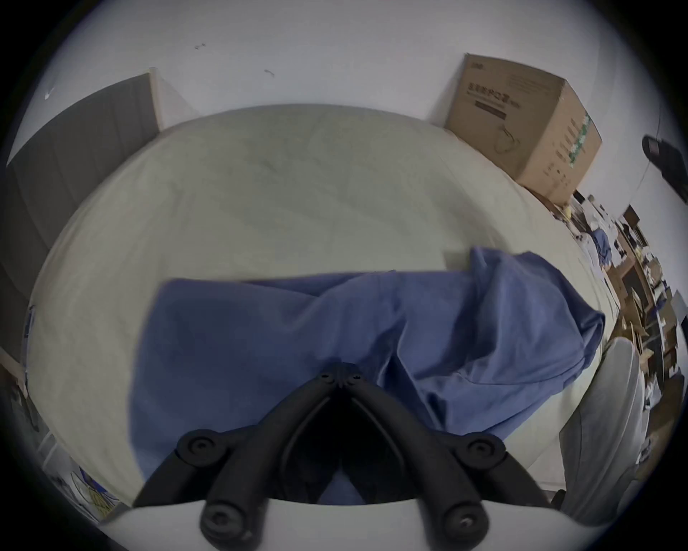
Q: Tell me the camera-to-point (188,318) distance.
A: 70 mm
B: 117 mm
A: B
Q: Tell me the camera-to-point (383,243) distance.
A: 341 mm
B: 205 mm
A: B
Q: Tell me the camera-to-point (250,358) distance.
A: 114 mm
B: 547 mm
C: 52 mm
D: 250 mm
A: A
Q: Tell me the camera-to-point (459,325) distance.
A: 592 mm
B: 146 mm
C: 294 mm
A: B
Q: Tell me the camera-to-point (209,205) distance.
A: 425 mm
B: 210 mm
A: B
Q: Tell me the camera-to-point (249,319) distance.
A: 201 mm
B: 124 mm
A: B
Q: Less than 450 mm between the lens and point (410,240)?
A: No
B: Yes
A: B
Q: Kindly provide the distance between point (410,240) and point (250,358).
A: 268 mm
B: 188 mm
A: B
